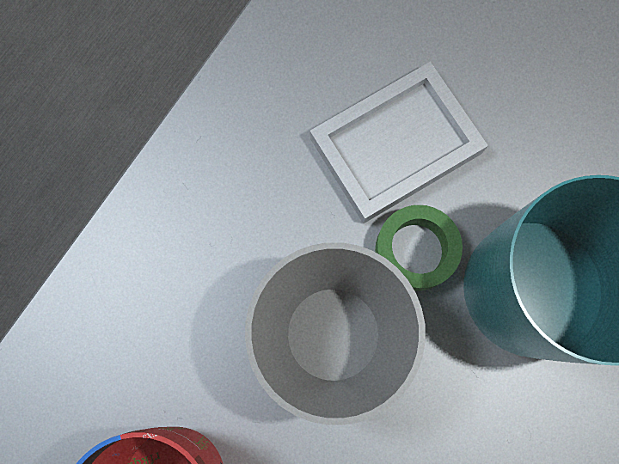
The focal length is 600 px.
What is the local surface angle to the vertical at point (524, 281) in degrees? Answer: 90
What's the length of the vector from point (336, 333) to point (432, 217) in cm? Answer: 9
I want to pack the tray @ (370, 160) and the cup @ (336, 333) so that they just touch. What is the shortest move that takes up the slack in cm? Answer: 4
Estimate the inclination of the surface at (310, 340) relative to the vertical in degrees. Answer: 90
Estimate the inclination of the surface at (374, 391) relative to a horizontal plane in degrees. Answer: 80
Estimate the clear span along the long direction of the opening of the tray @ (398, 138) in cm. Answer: 7
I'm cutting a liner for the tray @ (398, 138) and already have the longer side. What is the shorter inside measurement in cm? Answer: 5
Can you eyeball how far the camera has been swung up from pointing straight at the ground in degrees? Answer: 11
